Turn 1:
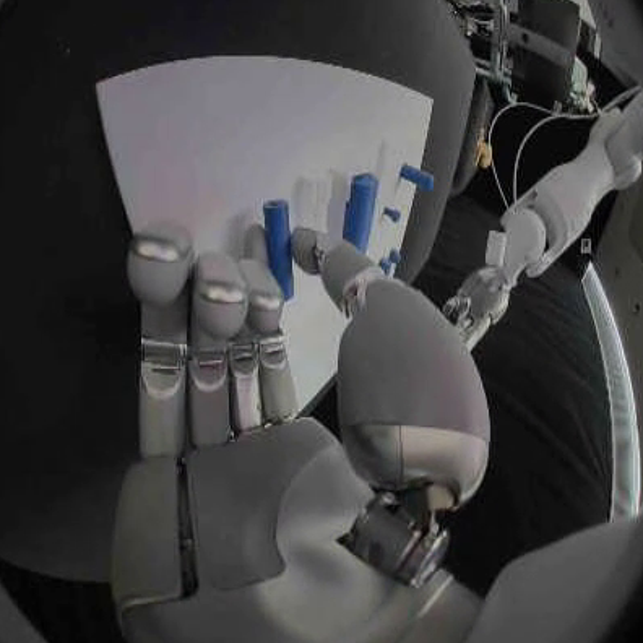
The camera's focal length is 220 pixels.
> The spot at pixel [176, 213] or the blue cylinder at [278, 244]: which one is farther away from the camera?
blue cylinder at [278, 244]
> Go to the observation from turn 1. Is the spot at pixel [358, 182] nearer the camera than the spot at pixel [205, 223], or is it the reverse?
spot at pixel [205, 223]
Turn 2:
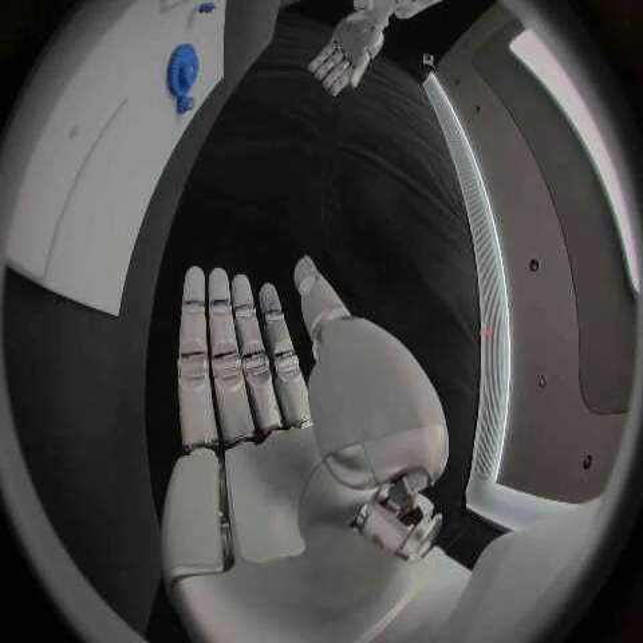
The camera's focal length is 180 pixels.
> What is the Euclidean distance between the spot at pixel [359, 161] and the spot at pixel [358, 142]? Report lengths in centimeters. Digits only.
14.2
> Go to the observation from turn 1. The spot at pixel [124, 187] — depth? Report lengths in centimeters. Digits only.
6.2
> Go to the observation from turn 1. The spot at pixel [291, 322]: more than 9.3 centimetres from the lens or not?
Yes.
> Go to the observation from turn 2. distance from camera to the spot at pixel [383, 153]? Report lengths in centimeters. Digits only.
89.5
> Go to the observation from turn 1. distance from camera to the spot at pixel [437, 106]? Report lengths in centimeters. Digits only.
25.9
